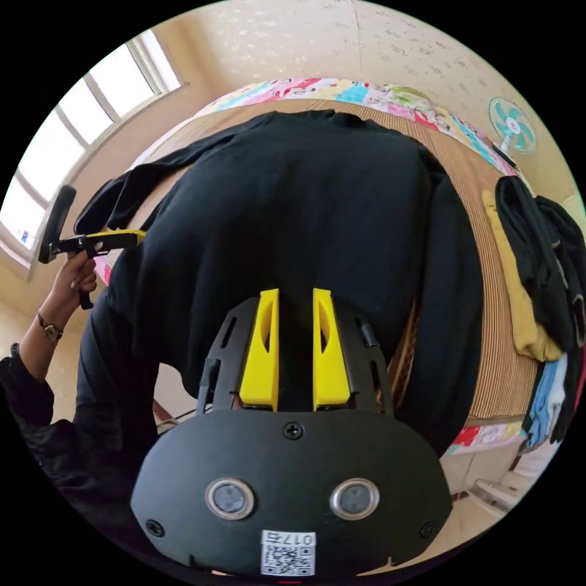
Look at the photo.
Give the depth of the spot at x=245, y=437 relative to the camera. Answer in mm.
43 mm.
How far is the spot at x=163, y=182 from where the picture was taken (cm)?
25.0 cm.
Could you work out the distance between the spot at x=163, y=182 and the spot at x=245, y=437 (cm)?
43.5 cm.
